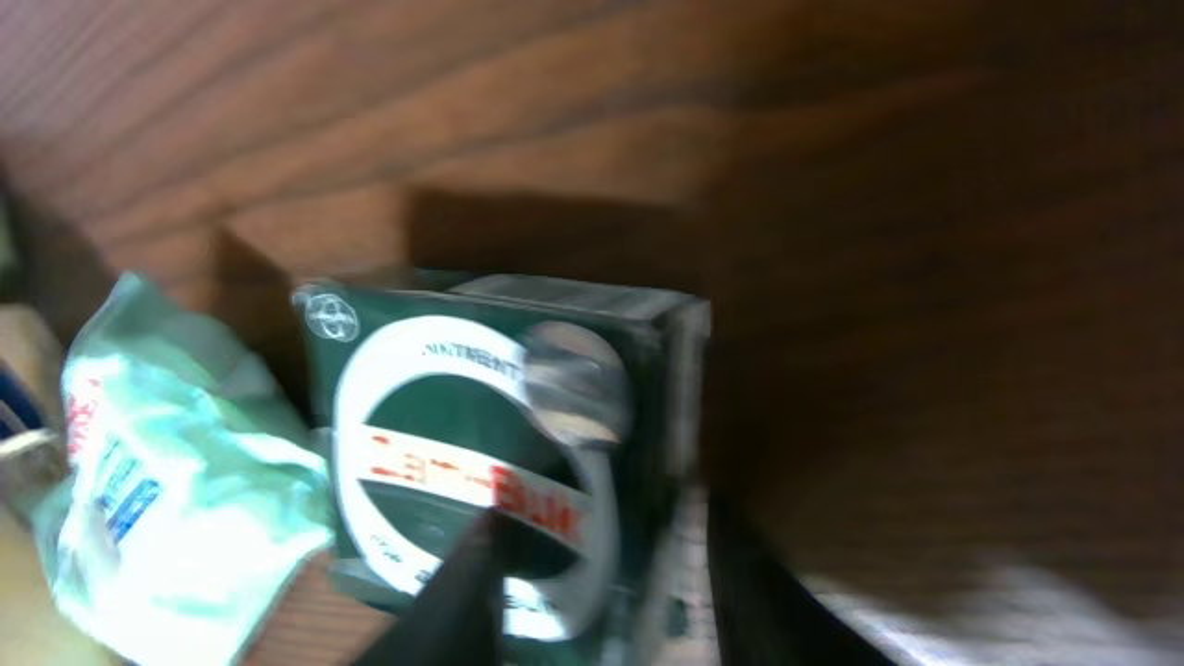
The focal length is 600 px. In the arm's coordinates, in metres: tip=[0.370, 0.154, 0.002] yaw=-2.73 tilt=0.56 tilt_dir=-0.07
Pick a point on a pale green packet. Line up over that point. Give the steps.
Pale green packet: pixel (178, 528)
Going straight down, the gripper lands at: (585, 550)
Offset right in the picture ~ -0.087 m
Offset up in the picture ~ -0.011 m (measured in the arm's xy plane; from this camera angle, the point appears above the landing spot)
Picture right, in the arm's axes = (cos(yaw), sin(yaw)) = (cos(-2.73), sin(-2.73)) = (-0.916, -0.400)
Picture up, in the arm's axes = (-sin(yaw), cos(yaw)) = (0.400, -0.916)
Move = offset right * picture right + offset up * picture up = -0.087 * (-0.916, -0.400) + (-0.011) * (0.400, -0.916) = (0.075, 0.045) m
Target = tip + move = (0.370, 0.154) + (0.075, 0.045) = (0.445, 0.199) m
Distance to move = sqrt(0.075**2 + 0.045**2) = 0.087 m
Already lined up (within 0.02 m)? 0.087 >= 0.02, so no
